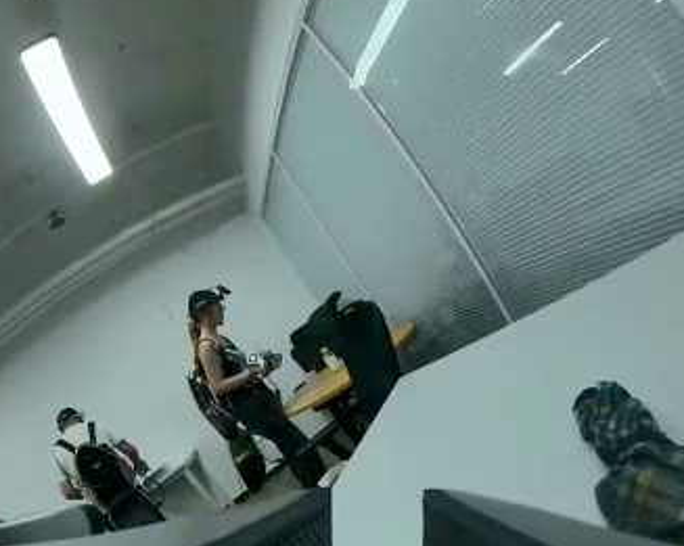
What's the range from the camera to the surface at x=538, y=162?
0.895 meters
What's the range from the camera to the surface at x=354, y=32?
1.240 meters
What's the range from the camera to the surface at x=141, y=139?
2.629 meters
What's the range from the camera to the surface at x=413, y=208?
1.476 meters
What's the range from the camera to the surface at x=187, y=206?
2.725 meters
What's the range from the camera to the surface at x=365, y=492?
0.462 meters
